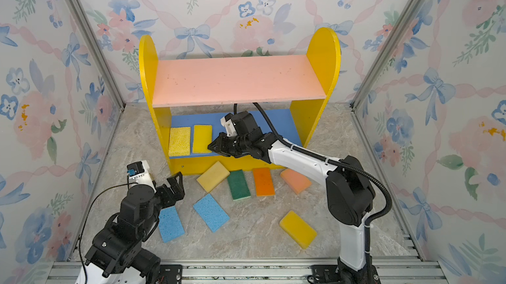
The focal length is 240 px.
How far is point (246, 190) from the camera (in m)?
0.92
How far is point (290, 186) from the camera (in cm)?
94.6
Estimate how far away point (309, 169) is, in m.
0.57
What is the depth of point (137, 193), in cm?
52.5
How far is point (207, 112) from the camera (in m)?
1.21
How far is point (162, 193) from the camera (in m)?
0.63
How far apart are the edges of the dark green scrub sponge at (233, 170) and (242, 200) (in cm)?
12.0
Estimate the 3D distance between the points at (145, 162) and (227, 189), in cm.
39.6
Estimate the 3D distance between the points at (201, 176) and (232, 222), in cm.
21.0
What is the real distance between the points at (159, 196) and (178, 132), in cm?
33.6
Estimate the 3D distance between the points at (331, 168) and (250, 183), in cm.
46.6
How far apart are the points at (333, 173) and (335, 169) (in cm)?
1.6
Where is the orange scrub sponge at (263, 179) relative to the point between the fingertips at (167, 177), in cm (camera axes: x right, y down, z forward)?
32.6, 5.0, 22.9
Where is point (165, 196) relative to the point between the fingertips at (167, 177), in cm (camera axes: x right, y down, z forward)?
1.8, 2.9, -10.1
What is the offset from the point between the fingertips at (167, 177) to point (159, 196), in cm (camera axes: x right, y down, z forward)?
0.4, 2.6, -10.5
